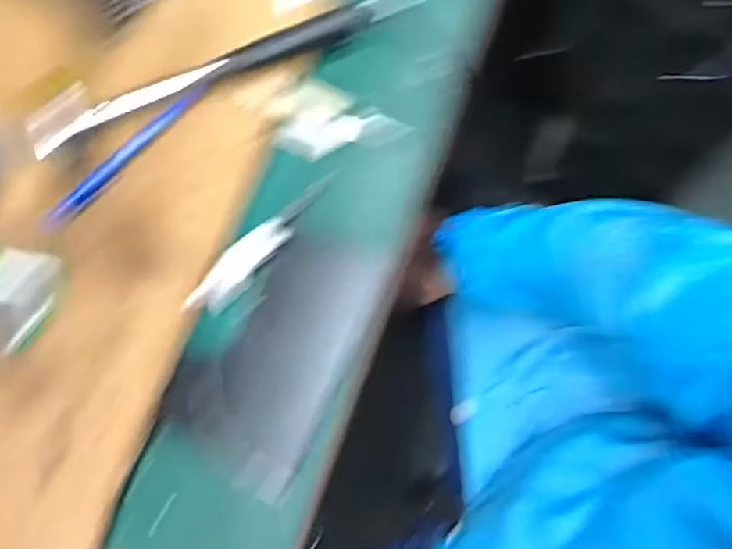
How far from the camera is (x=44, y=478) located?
1.544 feet

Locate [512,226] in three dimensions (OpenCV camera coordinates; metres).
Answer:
(0.130, -0.042, 0.497)

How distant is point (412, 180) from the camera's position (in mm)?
474

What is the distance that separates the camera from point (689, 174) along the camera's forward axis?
1.12m

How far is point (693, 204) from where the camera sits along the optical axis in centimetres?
115.5

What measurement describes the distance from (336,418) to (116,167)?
0.26 meters

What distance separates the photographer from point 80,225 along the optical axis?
18.93 inches

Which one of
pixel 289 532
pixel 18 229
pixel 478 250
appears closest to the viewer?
pixel 289 532

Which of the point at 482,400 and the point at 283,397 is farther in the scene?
the point at 482,400

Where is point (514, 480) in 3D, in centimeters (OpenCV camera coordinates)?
(12.3, 17.0, 46.5)

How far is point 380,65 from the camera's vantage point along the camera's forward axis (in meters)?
0.47

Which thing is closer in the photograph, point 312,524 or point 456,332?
point 312,524

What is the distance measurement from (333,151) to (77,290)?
0.22m

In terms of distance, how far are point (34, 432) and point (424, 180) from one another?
13.92 inches

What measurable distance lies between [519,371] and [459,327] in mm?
76

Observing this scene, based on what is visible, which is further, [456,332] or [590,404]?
[456,332]

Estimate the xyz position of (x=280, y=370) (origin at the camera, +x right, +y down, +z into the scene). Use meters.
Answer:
(-0.064, 0.075, 0.464)

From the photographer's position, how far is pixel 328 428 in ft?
1.48

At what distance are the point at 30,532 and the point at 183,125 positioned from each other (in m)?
0.33

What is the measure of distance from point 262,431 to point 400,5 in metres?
0.35

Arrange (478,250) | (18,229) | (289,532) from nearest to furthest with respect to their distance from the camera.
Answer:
1. (289,532)
2. (18,229)
3. (478,250)

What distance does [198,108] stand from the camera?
473 mm

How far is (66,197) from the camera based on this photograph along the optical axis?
1.583 ft
